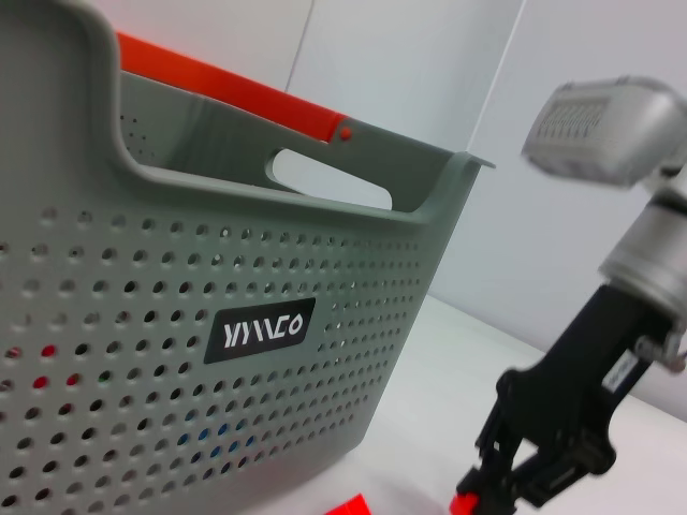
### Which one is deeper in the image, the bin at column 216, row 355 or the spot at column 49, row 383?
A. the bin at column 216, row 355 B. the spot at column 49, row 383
A

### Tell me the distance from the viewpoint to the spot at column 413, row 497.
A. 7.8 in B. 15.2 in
B

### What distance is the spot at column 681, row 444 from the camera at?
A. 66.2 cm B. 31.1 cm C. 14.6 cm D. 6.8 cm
A

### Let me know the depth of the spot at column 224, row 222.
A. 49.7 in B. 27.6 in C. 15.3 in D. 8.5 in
D

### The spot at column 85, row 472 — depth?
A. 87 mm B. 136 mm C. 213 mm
C

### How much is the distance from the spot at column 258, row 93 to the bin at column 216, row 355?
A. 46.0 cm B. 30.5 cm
B

